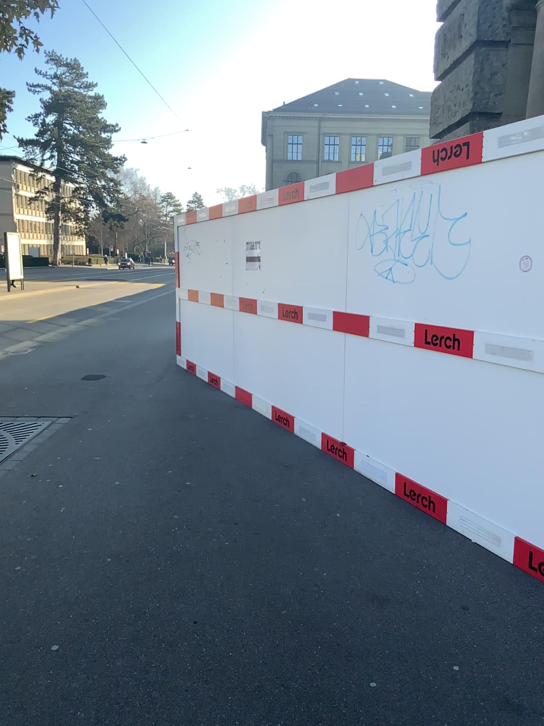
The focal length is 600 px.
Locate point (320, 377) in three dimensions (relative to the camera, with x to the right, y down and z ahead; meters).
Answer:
(0.39, 0.18, 4.81)

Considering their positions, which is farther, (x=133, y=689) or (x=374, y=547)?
(x=374, y=547)

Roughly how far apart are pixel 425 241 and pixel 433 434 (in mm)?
1134

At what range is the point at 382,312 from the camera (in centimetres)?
398

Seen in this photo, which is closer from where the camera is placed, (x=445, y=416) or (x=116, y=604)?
(x=116, y=604)

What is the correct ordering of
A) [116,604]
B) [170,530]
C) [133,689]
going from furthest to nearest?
1. [170,530]
2. [116,604]
3. [133,689]

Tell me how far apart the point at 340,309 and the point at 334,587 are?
86.2 inches

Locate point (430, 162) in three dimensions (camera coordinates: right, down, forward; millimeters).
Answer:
(899, -1087, 3389)

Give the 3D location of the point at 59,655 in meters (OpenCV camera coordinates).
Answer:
(-0.81, 1.15, 2.32)

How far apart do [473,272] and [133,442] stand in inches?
117

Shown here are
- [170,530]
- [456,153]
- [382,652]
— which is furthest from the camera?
[170,530]

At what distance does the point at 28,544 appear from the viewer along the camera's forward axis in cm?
327

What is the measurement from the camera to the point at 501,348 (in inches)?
118

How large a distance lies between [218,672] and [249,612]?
0.40 m

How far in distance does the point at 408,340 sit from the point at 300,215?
1674mm

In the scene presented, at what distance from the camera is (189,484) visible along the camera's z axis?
4.07 m

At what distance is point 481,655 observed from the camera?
2301mm

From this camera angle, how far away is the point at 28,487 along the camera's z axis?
4.05 m

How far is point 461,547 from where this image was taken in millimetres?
3225

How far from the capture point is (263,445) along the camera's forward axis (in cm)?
482

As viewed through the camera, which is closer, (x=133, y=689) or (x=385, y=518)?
(x=133, y=689)

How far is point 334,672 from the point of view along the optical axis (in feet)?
7.25

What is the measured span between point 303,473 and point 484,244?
2044 mm
